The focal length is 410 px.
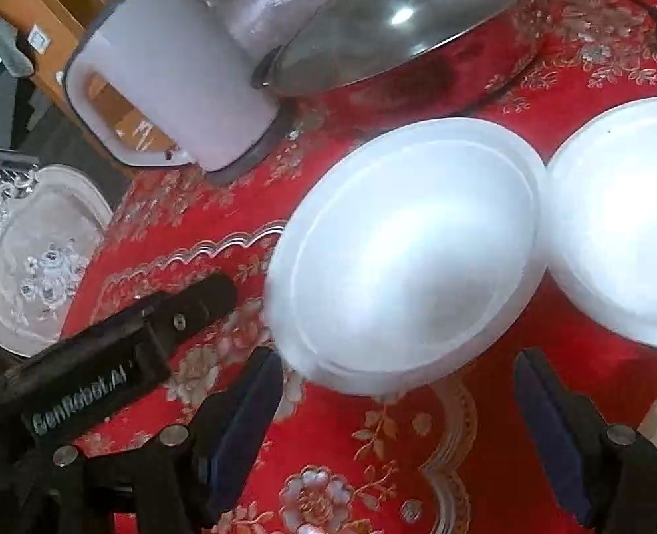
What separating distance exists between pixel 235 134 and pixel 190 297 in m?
0.31

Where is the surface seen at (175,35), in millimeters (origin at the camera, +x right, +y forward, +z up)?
(-159, 337, 219)

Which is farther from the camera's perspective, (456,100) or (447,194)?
(456,100)

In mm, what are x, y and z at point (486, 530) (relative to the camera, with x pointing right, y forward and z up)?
(63, 143, -116)

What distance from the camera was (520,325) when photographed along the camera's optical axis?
183 millimetres

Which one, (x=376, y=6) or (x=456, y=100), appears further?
(x=376, y=6)

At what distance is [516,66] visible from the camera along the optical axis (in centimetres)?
24.5

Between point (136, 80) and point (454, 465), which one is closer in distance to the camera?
point (454, 465)

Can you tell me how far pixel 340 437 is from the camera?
0.21m

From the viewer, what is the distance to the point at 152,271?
47.2cm

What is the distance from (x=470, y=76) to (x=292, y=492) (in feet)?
0.92

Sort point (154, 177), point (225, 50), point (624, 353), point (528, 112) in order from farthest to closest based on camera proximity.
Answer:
point (154, 177) > point (225, 50) > point (528, 112) > point (624, 353)

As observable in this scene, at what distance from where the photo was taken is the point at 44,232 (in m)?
0.83

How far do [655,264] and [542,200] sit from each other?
0.07 meters

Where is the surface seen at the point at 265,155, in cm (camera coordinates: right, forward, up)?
(-7.1, 43.7, 12.0)

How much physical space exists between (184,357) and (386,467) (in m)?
0.22

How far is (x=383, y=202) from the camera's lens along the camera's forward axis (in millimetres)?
240

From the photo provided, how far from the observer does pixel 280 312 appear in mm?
210

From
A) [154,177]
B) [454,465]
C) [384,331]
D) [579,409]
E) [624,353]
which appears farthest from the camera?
[154,177]

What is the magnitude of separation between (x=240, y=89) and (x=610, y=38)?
14.03 inches

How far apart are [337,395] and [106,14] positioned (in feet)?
1.29

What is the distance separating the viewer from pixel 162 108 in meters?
0.39

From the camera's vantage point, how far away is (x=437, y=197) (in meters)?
0.23
